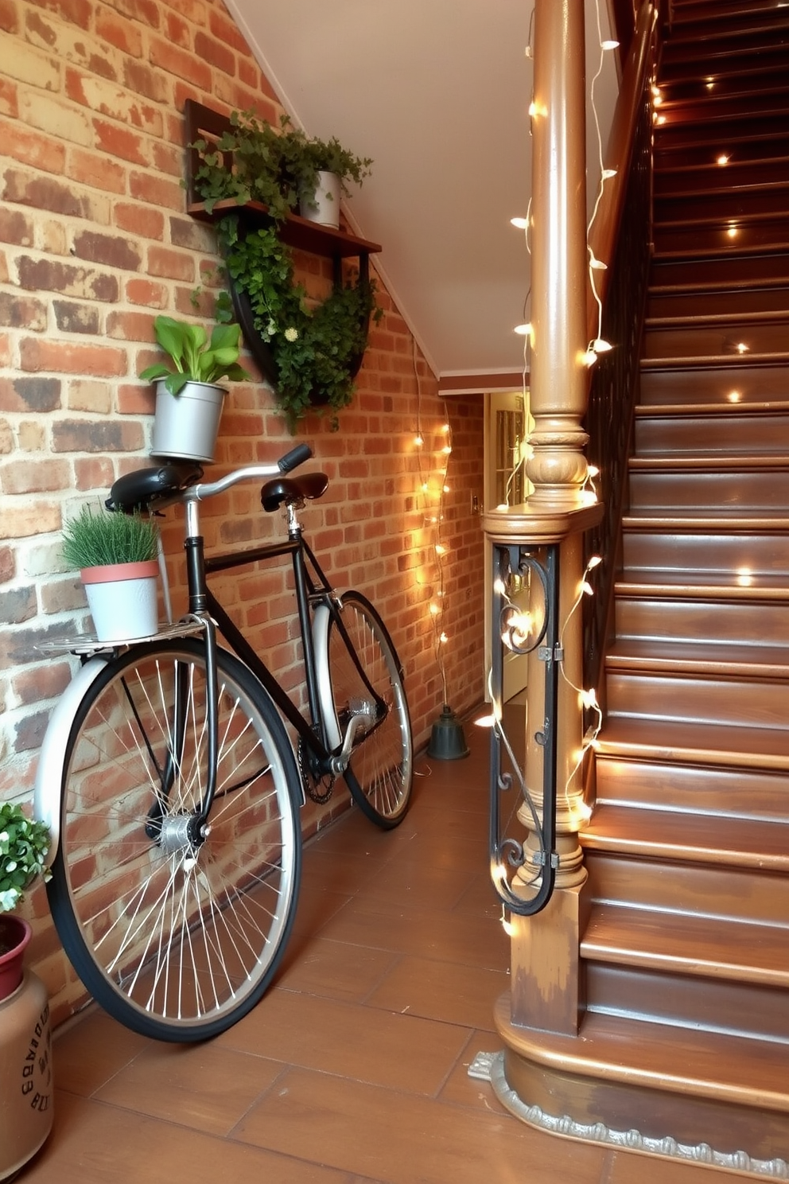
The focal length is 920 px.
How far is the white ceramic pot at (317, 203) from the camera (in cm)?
260.2
